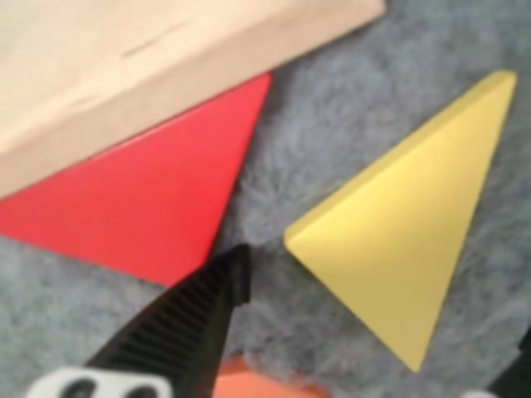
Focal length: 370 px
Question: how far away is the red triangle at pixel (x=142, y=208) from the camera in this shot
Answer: About 109 mm.

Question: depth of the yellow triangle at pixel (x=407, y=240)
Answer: About 110 mm.

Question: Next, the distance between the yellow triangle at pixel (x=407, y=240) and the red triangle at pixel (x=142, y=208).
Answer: About 78 mm.

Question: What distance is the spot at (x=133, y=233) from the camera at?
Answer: About 113 mm.

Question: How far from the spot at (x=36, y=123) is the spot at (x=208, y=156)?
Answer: About 46 mm.

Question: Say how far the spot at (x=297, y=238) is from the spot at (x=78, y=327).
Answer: About 90 mm.

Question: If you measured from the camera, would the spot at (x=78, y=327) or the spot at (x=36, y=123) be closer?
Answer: The spot at (x=36, y=123).

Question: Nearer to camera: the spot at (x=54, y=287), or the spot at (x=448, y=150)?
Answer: The spot at (x=448, y=150).

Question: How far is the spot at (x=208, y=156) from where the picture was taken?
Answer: About 101 mm.

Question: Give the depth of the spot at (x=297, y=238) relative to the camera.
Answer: About 110 mm.

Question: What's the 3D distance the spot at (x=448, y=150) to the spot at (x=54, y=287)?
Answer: About 133 mm.

